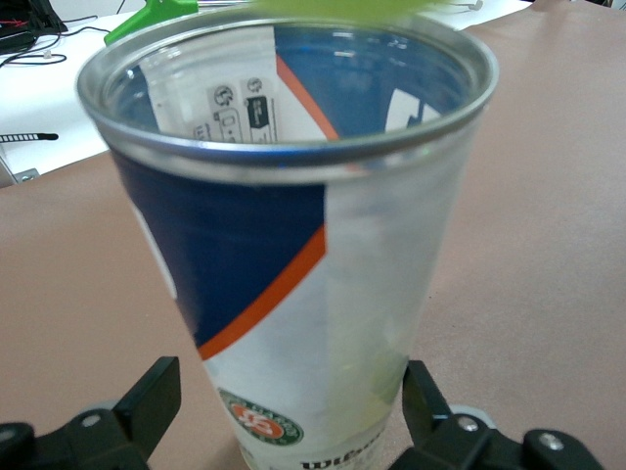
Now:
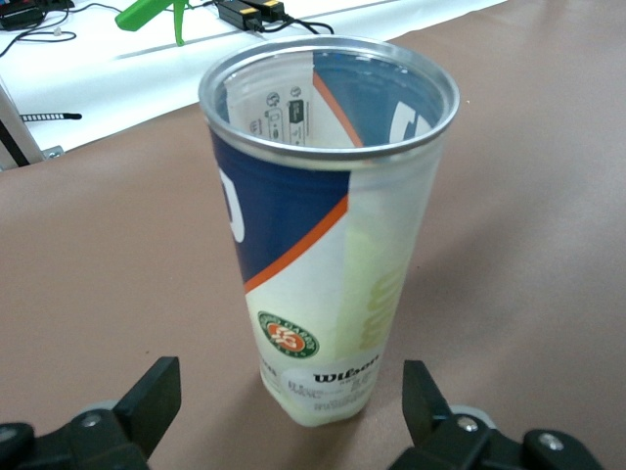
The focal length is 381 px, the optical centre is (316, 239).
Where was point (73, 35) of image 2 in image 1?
[63, 58]
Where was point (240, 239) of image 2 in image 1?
[173, 295]
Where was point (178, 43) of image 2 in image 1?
hidden
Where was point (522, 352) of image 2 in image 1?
[560, 401]
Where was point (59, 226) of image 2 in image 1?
[22, 257]
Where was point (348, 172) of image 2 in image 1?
[321, 187]
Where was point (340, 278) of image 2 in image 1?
[325, 351]
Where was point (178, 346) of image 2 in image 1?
hidden
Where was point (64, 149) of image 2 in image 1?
[39, 172]
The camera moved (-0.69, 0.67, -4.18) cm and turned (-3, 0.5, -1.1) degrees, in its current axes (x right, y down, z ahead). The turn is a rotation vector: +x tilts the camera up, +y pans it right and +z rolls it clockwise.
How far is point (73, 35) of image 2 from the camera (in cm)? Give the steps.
Same point in image 1: (63, 58)
Lens distortion: small
Without the rotation = (63, 58) rotated by (3, -0.5, 1.1) degrees = (55, 27)
Parallax in x = 55 - 73 = -18 px
Pixels from centre = 55 - 316 = -261 px
Depth = (focal length * move right - pixels from centre * move ahead) / parallax = (381 * (-0.69) - (-261) * (-4.18)) / (-18) = (-262.89 - 1090.98) / (-18) = -1353.87 / (-18) = 75.2 cm
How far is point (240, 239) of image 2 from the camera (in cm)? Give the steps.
Same point in image 1: (173, 295)
Lens distortion: small
Without the rotation = (173, 295) rotated by (3, -0.5, 1.1) degrees = (169, 272)
Parallax in x = 169 - 240 = -71 px
Pixels from centre = 169 - 316 = -147 px
Depth = (focal length * move right - pixels from centre * move ahead) / parallax = (381 * (-0.69) - (-147) * (-4.18)) / (-71) = (-262.89 - 614.46) / (-71) = -877.35 / (-71) = 12.4 cm
